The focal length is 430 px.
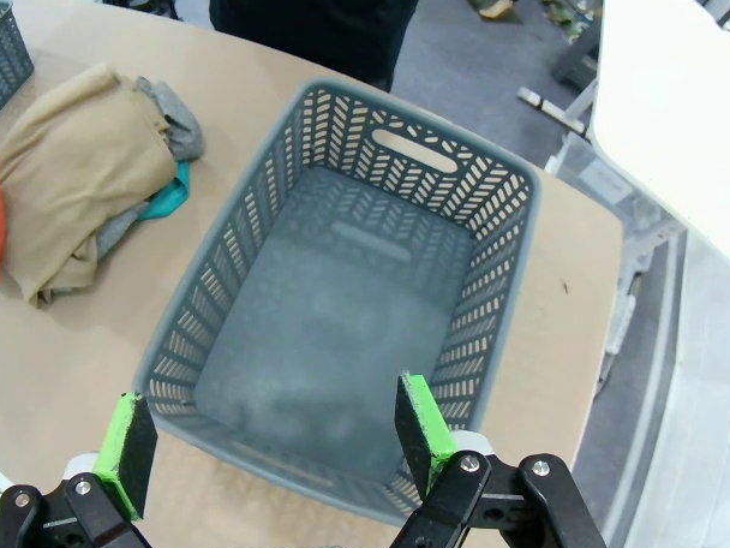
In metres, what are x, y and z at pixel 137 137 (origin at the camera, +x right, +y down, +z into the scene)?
(-0.212, -0.129, 0.357)

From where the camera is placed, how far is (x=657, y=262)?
156.9cm

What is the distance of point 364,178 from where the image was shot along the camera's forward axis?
0.44m

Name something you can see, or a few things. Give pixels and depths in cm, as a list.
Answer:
- grey garment (169,114): 38.7 cm

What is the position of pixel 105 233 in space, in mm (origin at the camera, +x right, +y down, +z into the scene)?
(-244, -39, 359)

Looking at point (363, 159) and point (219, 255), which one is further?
point (363, 159)

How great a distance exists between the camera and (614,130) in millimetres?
570

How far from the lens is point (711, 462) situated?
968mm

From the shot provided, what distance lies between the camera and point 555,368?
1.376 ft

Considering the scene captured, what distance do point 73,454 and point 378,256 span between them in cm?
35.8

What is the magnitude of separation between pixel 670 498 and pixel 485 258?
1.35 metres

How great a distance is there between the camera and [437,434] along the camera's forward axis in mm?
102

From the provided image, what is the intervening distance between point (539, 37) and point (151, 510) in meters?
2.45

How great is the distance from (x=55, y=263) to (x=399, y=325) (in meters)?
0.33

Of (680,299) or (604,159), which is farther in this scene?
(680,299)

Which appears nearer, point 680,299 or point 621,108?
point 621,108

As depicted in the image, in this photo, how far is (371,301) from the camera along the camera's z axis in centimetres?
40.9

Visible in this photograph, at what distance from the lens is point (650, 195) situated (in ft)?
1.85
